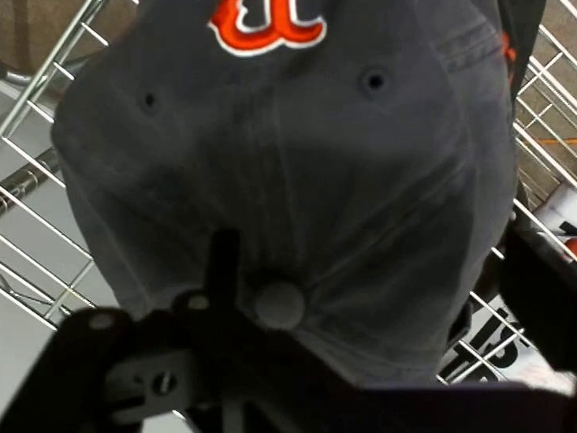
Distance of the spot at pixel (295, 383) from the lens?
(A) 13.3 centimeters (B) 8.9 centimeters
B
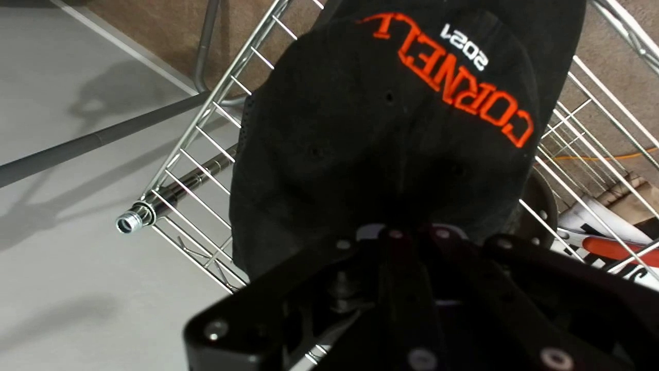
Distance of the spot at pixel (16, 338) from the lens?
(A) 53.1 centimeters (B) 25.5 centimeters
A
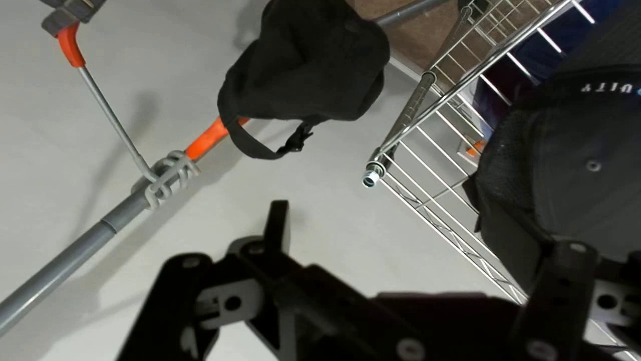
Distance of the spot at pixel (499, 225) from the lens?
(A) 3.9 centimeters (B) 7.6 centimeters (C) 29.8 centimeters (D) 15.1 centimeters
D
